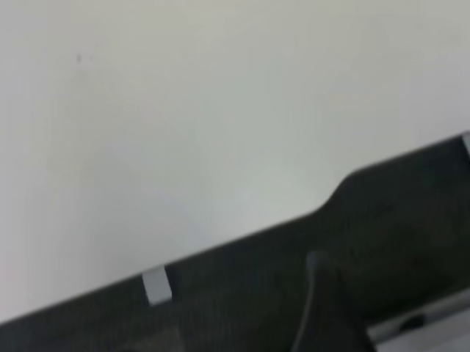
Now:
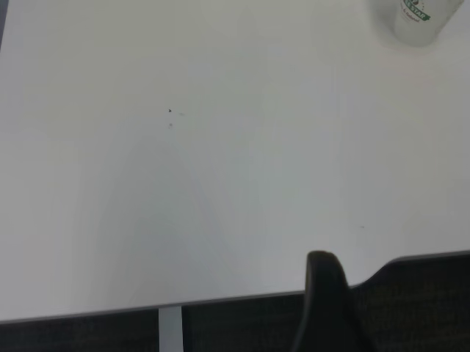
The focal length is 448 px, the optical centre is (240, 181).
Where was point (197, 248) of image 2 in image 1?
[147, 211]
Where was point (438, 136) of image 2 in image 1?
[373, 34]
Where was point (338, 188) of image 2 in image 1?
[280, 114]
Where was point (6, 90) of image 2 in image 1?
out of view
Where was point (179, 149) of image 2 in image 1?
[101, 106]
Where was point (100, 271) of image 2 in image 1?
[50, 258]
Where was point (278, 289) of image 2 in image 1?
[239, 232]
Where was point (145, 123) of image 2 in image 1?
[55, 84]
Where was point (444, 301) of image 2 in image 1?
[401, 176]
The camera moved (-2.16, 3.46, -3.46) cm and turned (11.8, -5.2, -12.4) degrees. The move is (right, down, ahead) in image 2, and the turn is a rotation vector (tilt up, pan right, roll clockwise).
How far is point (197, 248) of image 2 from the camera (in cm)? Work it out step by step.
Match in image 1: (147, 211)
Lens distortion: small
With the camera's turn undone = (147, 211) rotated by (-11.8, 5.2, 12.4) degrees = (172, 287)
Shift in y = 287 - 248 = 39 px
Pixels from centre = 287 - 181 = 106 px
Depth = (focal length · move down - pixels from centre · move ahead) / shift = (448 · 3.46 - 106 · (-3.46)) / 39 = (1550.08 - (-366.76)) / 39 = 1916.84 / 39 = 49.1 cm
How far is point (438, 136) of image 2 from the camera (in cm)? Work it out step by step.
Match in image 1: (373, 34)
Lens distortion: small
With the camera's turn undone = (373, 34) rotated by (-11.8, 5.2, 12.4) degrees = (431, 163)
Shift in y = 163 - 136 = 27 px
Pixels from centre = 163 - 181 = -18 px
Depth = (focal length · move down - pixels from centre · move ahead) / shift = (448 · 3.46 - (-18) · (-3.46)) / 27 = (1550.08 - 62.28) / 27 = 1487.8 / 27 = 55.1 cm
